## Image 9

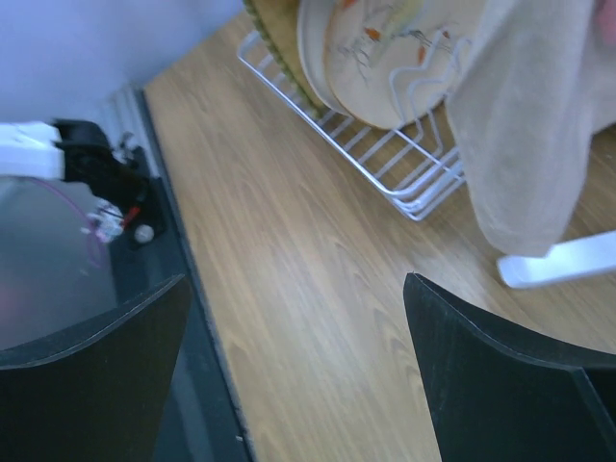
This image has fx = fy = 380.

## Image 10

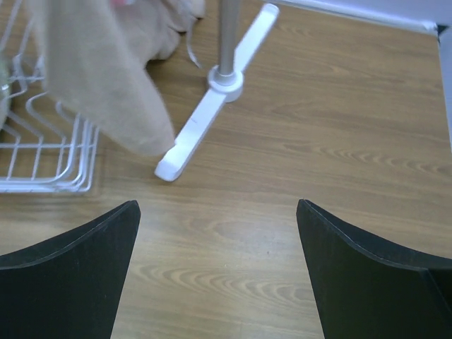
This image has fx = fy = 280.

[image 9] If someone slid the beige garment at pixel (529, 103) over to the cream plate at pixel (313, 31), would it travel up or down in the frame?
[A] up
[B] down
[A]
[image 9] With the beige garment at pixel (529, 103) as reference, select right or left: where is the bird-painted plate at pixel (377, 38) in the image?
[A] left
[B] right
[A]
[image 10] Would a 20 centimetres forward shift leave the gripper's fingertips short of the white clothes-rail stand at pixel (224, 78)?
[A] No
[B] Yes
[B]
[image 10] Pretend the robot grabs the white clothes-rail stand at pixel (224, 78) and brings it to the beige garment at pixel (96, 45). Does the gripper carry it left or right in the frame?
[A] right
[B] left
[B]
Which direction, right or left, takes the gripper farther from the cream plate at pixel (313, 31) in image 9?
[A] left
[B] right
[A]
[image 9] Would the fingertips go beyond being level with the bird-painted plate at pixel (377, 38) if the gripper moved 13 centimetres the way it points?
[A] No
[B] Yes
[A]
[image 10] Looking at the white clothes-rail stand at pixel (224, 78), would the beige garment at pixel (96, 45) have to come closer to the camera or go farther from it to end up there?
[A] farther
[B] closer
[A]
